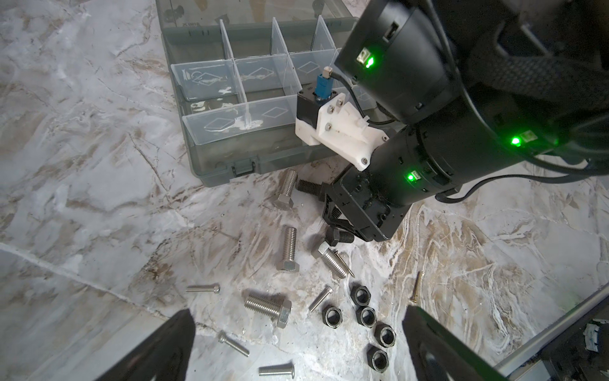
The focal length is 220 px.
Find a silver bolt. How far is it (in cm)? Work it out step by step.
Pixel: (233, 344)
Opposite edges: (219, 335), (248, 356)
Apparent size = √((248 − 219)² + (356 − 335)²) = 36 px
Real size ≈ 3.6 cm
Distance from the camera = focal length × real size ÷ apparent size = 220 × 3.6 ÷ 36 = 22.0 cm
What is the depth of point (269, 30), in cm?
31.7
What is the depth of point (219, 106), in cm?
30.8
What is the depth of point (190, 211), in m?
0.262
